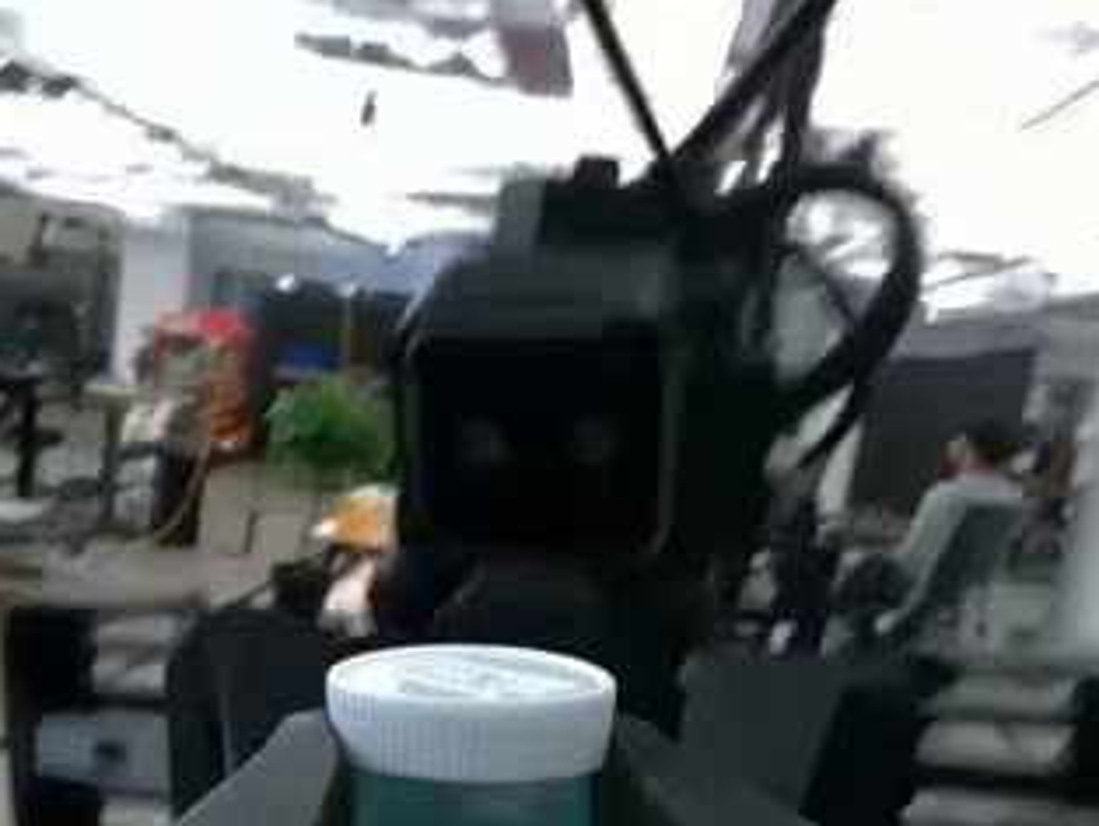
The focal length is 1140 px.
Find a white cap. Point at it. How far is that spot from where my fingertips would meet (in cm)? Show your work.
Where the fingertips would meet: at (490, 774), depth ≈ 11.0 cm
White cap: at (453, 712), depth ≈ 9.5 cm
Ahead = object depth − fingertip depth = 9.5 − 11.0 = -1.5 cm
Right of the fingertips ≈ -0.4 cm
Down from the fingertips ≈ -0.8 cm
Straight-line distance = √(ahead² + right² + down²) = √((-1.5)² + (-0.4)² + (-0.8)²) = 1.7 cm
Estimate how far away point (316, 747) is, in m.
0.097
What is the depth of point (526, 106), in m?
5.153
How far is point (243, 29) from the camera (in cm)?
513.3
